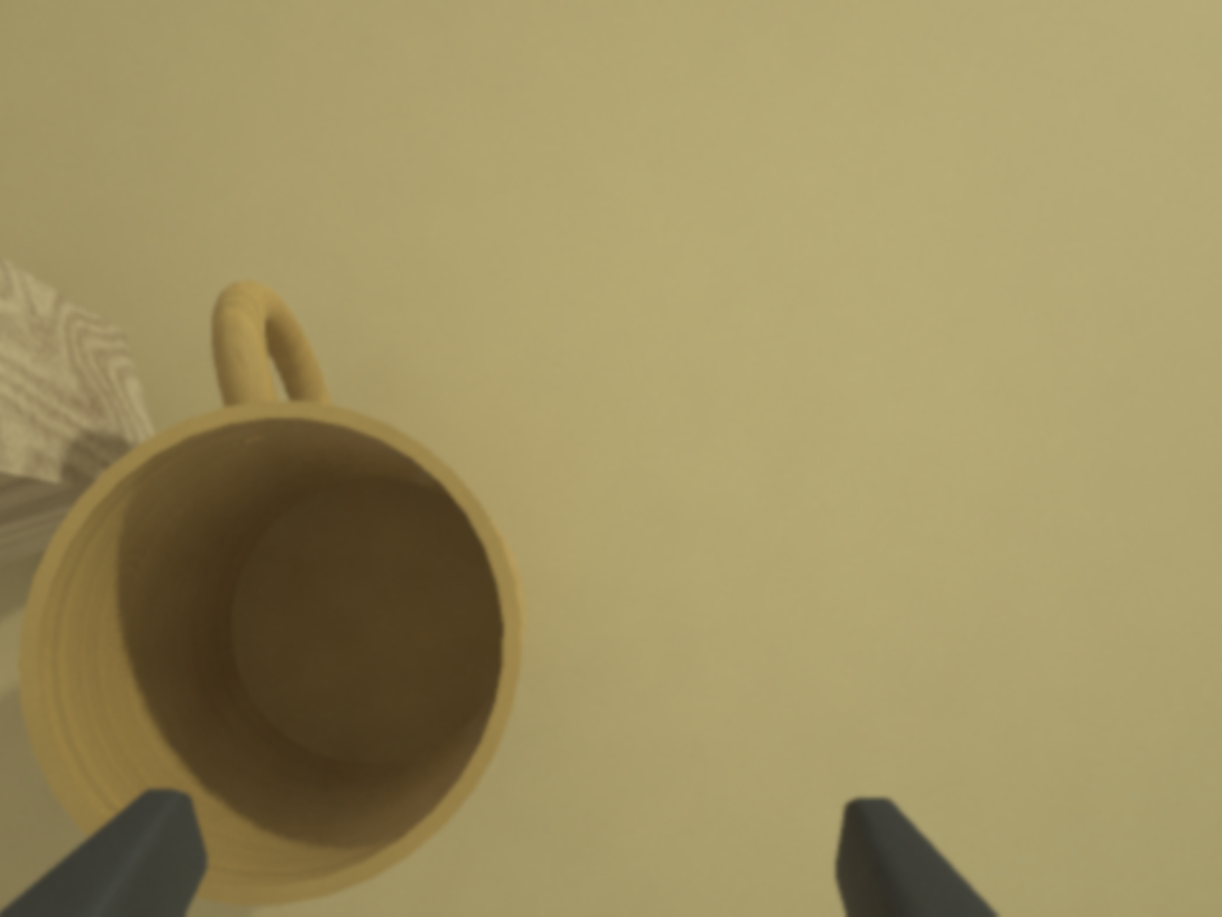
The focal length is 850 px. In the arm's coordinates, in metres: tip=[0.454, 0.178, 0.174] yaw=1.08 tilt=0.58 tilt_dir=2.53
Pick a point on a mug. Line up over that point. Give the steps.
Mug: at (273, 630)
Where the gripper would land: (525, 684)
Gap right in the picture ≈ -0.068 m
Gap up in the picture ≈ 0.016 m
Picture right, in the arm's axes = (cos(yaw), sin(yaw)) = (cos(1.08), sin(1.08)) = (0.471, 0.882)
Picture up, in the arm's axes = (-sin(yaw), cos(yaw)) = (-0.882, 0.471)
Move = gap right * picture right + gap up * picture up = -0.068 * (0.471, 0.882) + 0.016 * (-0.882, 0.471) = (-0.046, -0.052) m
Goal = tip + move = (0.454, 0.178) + (-0.046, -0.052) = (0.408, 0.126) m
Distance to move = sqrt((-0.046)^2 + (-0.052)^2) = 0.069 m
Lined up already (within 0.02 m)? 0.069 >= 0.02, so no
